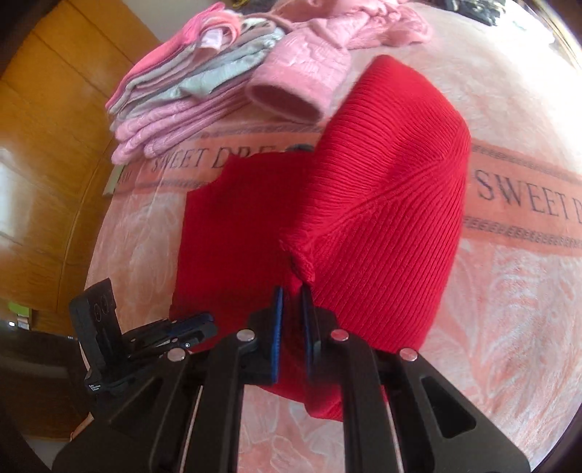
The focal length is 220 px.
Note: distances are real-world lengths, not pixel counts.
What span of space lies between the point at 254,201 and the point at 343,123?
0.567 feet

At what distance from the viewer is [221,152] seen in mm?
341

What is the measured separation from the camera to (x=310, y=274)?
0.118 m

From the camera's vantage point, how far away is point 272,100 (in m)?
0.293

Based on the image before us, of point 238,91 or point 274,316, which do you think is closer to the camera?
point 274,316

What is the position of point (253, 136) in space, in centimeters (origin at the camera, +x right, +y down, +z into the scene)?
(-6.3, -16.4, 32.7)

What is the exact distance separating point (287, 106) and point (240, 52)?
149mm

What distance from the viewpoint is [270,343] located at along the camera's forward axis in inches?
3.01

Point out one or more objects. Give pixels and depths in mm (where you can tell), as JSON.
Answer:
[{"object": "pink sleeve cuff", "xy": [287, 100], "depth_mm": 280}, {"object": "wooden wardrobe", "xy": [40, 153]}, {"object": "red sweater", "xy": [382, 218], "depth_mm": 124}]

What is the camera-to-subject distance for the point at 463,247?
17.7 cm

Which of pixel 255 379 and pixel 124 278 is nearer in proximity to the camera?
pixel 255 379

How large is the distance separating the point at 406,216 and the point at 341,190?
45 mm

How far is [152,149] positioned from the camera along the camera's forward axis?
401 mm

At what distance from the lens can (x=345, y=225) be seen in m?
0.124

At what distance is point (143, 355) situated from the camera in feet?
0.502

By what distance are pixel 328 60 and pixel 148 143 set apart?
411 mm

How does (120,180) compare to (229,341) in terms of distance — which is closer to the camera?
(229,341)

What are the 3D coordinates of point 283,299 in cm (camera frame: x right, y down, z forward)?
(-0.4, 3.2, 11.2)
